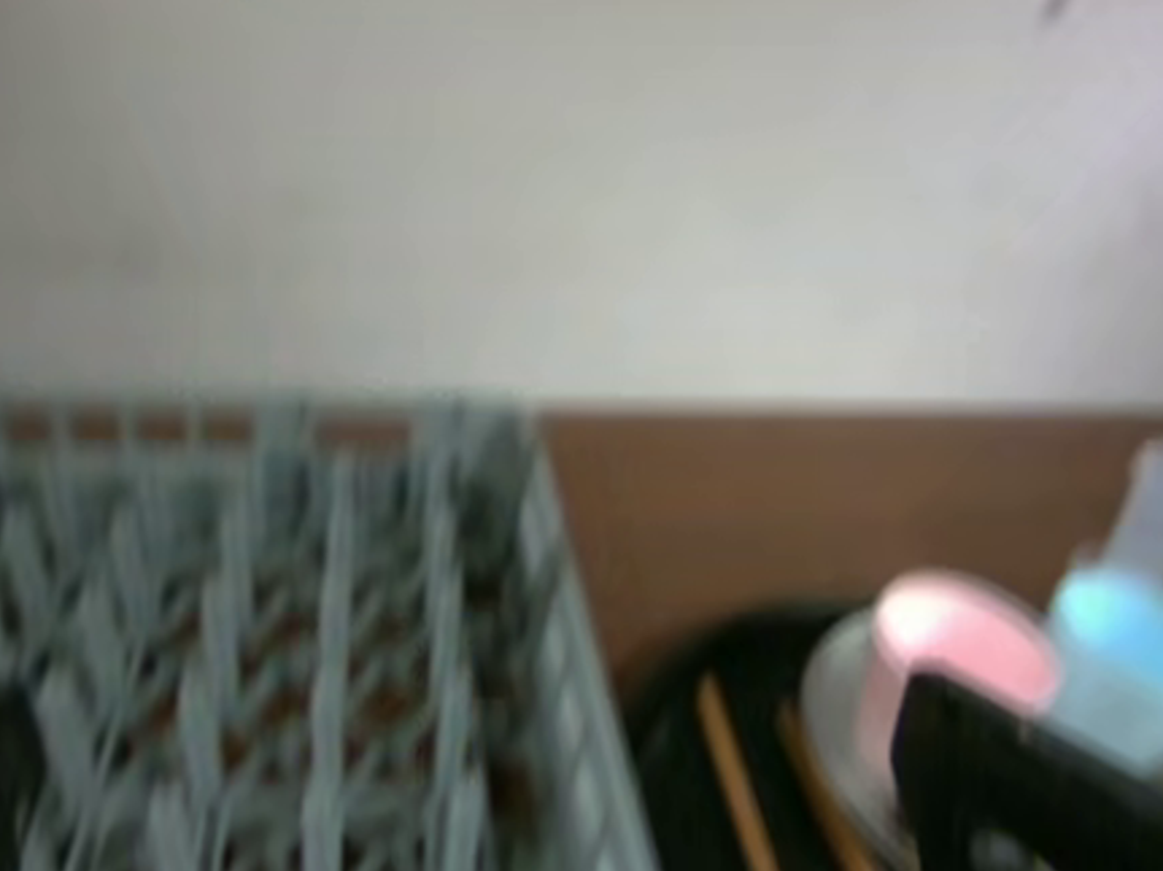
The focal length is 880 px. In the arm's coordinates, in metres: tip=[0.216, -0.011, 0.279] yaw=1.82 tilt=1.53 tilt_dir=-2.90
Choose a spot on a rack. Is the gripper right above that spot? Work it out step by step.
Rack: pixel (230, 626)
Spot straight below the gripper: below the picture
Gap right in the picture: about -0.104 m
Gap up in the picture: about 0.266 m
Picture right, in the arm's axes = (cos(yaw), sin(yaw)) = (cos(1.82), sin(1.82)) = (-0.247, 0.969)
Picture up, in the arm's axes = (-sin(yaw), cos(yaw)) = (-0.969, -0.247)
Move = gap right * picture right + gap up * picture up = -0.104 * (-0.247, 0.969) + 0.266 * (-0.969, -0.247) = (-0.232, -0.166) m
Goal = tip + move = (0.216, -0.011) + (-0.232, -0.166) = (-0.016, -0.177) m
Distance to move = sqrt((-0.232)^2 + (-0.166)^2) = 0.285 m
Lined up (within 0.02 m)? 0.285 >= 0.02, so no
